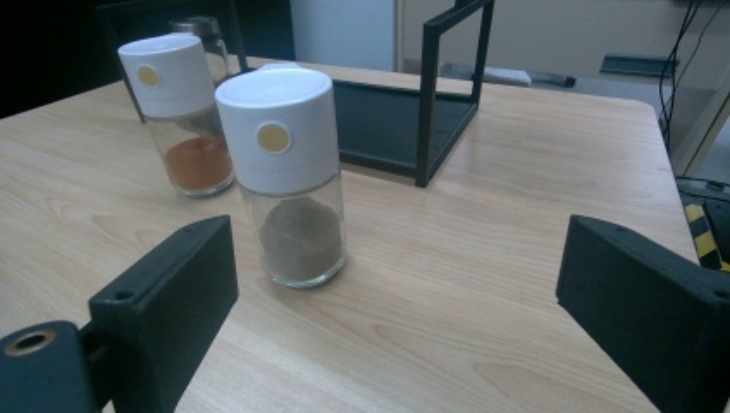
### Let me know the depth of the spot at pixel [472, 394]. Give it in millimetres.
197 mm

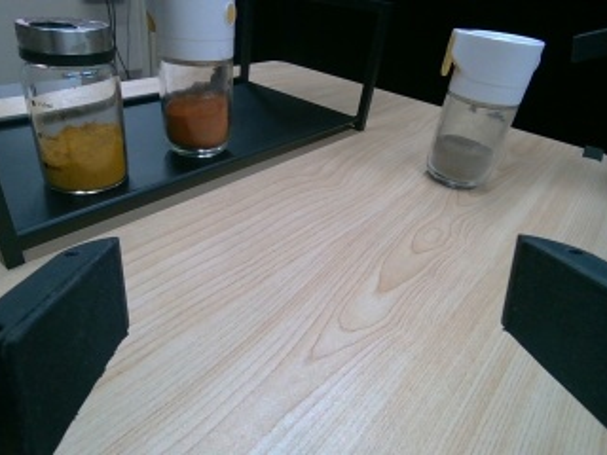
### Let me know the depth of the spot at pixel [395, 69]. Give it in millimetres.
942 mm

